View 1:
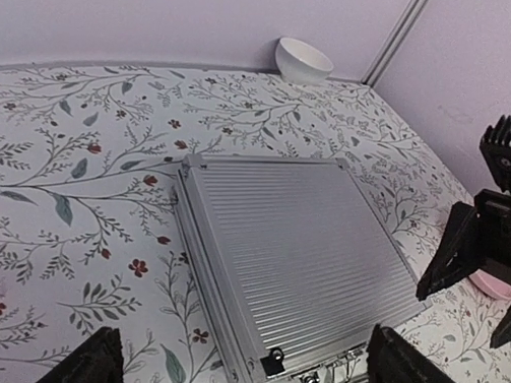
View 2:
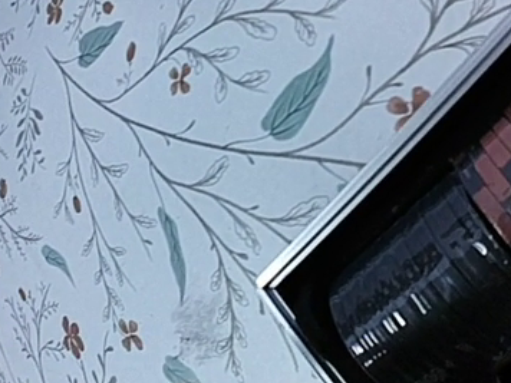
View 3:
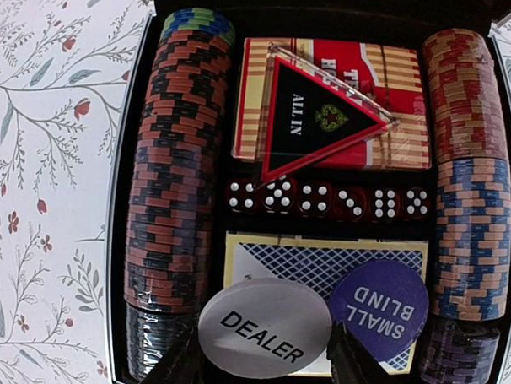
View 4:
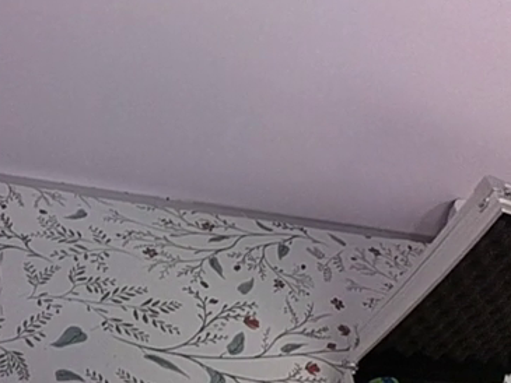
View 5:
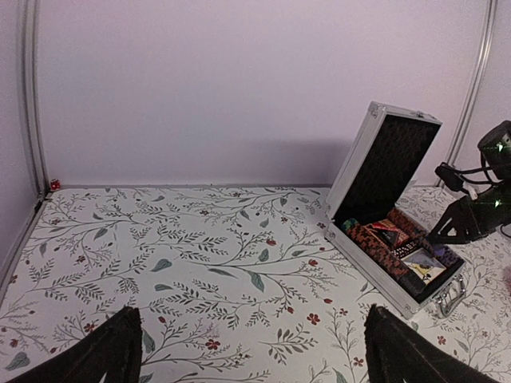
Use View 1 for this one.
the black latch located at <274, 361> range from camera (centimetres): 21.2
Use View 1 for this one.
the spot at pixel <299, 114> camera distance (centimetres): 58.2
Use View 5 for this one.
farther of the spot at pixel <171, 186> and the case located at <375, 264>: spot at pixel <171, 186>
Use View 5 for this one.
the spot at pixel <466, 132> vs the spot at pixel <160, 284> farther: spot at pixel <466, 132>
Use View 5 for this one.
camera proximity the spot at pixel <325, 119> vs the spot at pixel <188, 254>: spot at pixel <188, 254>
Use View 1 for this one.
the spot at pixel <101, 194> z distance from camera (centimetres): 31.7
